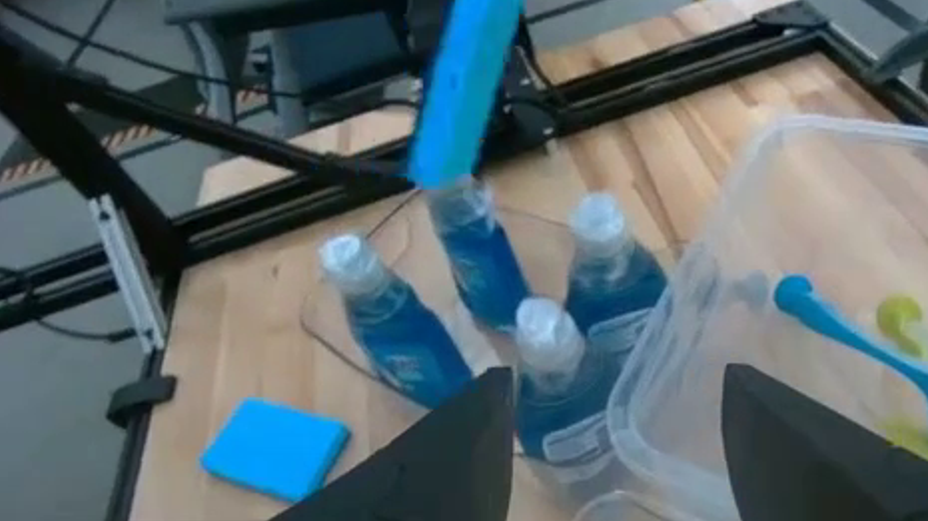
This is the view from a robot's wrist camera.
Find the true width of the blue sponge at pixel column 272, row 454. 2.5 inches.
